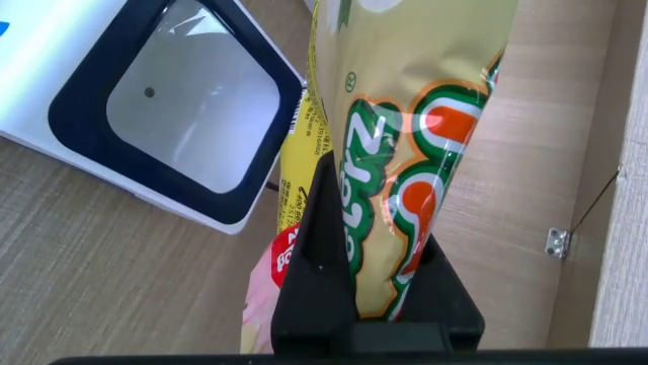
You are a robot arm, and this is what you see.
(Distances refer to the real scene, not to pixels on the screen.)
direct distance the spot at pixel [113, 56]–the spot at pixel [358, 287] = 10.6 centimeters
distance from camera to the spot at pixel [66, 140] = 10.1 centimeters
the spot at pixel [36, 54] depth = 9.5 centimeters
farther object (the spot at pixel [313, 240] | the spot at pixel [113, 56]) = the spot at pixel [113, 56]
